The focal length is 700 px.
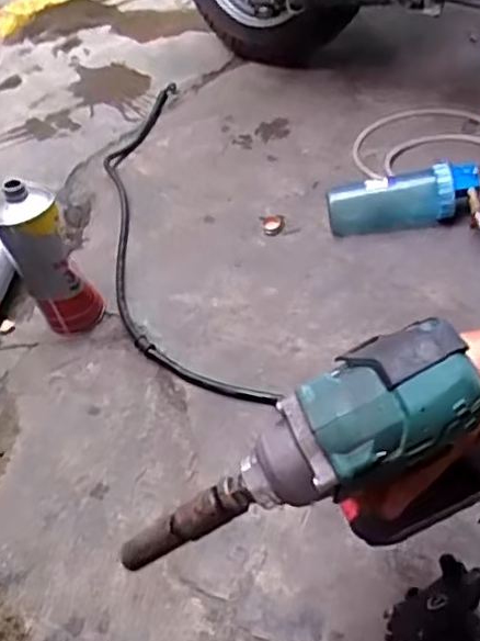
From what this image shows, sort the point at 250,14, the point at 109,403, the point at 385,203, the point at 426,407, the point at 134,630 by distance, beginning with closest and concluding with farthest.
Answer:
the point at 426,407 < the point at 134,630 < the point at 109,403 < the point at 385,203 < the point at 250,14

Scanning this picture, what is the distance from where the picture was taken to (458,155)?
41.16 inches

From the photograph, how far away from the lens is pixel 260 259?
97.0cm

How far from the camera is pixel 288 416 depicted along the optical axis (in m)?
0.350

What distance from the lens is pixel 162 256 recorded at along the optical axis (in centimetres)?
101.1

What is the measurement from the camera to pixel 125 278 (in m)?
0.983

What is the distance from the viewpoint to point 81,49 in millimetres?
1448

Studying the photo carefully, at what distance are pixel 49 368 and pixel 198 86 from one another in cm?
63.3

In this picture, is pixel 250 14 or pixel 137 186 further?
pixel 250 14

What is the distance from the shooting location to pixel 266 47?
1.269 meters

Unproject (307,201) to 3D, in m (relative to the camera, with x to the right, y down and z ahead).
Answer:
(0.099, -0.172, 1.045)

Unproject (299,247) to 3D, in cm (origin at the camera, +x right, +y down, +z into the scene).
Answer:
(8.2, -9.9, 97.7)

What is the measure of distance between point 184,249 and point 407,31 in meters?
0.479

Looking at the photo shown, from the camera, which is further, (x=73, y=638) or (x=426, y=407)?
(x=73, y=638)

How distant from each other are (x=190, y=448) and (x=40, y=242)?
0.987 ft

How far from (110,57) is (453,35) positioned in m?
0.643

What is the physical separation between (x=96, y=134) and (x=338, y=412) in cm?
103.0

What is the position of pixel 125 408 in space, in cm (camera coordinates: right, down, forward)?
(-13.7, 10.6, 83.4)

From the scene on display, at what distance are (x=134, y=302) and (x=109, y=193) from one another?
0.821 ft

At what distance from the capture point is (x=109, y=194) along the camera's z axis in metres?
1.117

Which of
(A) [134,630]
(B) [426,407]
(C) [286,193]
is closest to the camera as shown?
(B) [426,407]

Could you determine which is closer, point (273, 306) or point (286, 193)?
point (273, 306)

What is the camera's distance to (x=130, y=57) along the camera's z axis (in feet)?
4.566
